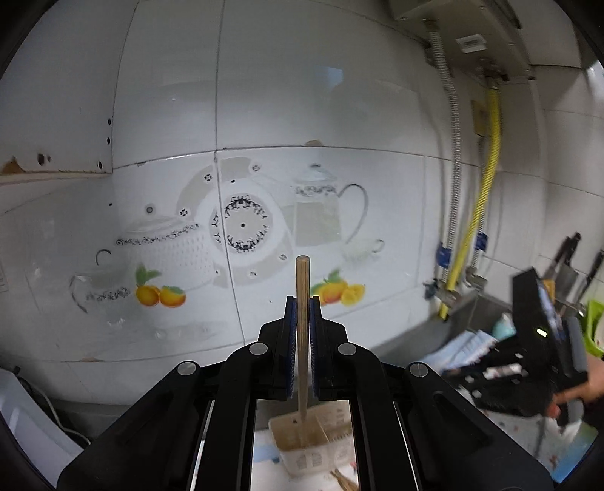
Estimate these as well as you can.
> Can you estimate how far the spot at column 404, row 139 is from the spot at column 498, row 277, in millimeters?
I get 500 mm.
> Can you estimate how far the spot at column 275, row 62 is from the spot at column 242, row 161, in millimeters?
I get 134 mm.
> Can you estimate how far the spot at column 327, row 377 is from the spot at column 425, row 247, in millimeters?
I get 400 mm.
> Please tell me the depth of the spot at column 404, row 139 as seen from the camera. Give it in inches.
Somewhere near 13 in.
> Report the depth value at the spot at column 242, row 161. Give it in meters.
0.24 m from the camera.
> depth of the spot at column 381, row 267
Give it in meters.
I'd estimate 0.36 m.
